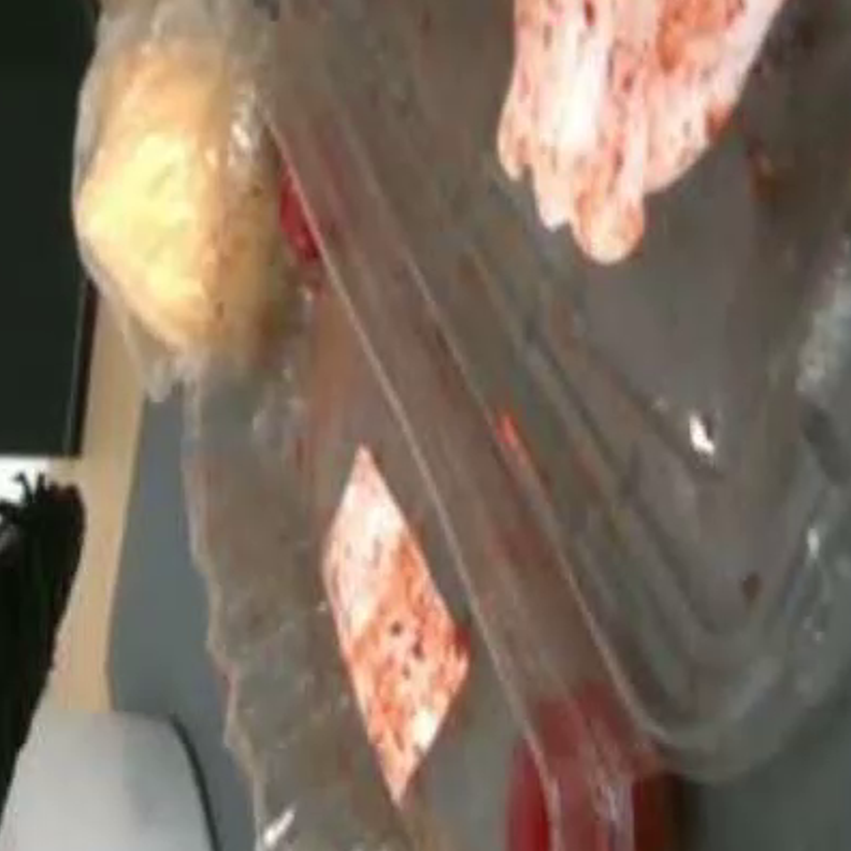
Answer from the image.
The span of the beige plastic-wrapped ball at (177, 183) from edge to edge is 5.9 cm.
